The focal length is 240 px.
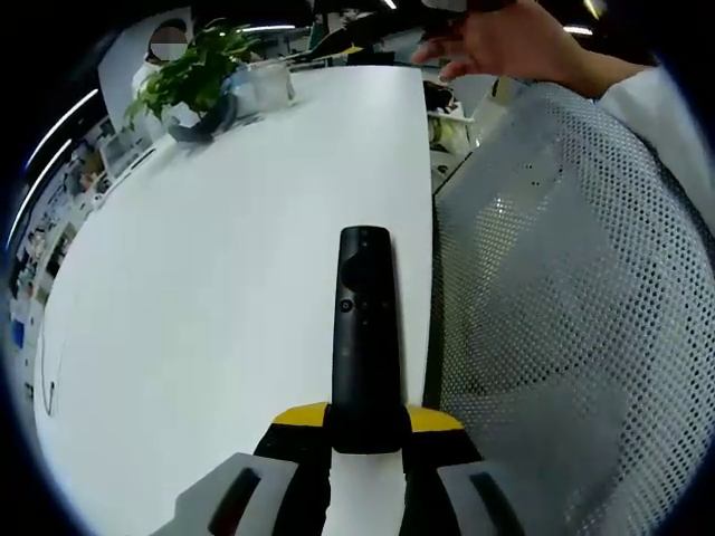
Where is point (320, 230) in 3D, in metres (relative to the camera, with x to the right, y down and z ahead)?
(-0.041, -0.046, 0.195)

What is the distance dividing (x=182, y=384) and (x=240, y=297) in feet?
0.287

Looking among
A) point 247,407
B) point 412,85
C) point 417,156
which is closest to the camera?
point 247,407

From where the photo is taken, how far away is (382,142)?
0.281 m

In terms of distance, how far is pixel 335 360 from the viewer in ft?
0.395

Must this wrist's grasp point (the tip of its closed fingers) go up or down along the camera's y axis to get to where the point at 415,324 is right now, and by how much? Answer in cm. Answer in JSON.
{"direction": "up", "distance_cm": 2.5}

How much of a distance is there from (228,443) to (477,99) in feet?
4.214

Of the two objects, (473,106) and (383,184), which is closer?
(383,184)

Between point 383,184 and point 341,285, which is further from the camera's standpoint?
point 383,184

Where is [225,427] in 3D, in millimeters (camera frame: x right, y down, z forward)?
(-95, 94, 114)

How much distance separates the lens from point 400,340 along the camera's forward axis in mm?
143

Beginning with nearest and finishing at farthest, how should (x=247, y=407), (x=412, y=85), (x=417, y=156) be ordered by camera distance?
1. (x=247, y=407)
2. (x=417, y=156)
3. (x=412, y=85)

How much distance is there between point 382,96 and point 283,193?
41.8 cm

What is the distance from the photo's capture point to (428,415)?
0.294 ft

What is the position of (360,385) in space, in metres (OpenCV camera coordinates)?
(-0.004, 0.050, 0.109)

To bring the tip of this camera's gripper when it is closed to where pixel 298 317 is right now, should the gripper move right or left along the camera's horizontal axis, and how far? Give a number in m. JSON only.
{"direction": "left", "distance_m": 0.045}

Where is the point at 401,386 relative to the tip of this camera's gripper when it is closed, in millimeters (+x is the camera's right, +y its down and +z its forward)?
(21, 8, 2)

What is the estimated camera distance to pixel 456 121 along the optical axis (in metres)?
0.818

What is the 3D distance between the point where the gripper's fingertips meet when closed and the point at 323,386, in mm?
28

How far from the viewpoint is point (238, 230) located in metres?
0.201

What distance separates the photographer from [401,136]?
29.2 cm

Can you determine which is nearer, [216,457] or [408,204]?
[216,457]

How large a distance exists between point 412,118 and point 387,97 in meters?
0.168

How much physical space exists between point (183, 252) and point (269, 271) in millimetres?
121

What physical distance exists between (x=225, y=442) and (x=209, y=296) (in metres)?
0.117

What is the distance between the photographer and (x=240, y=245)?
191mm

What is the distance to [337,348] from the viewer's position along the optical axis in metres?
0.123
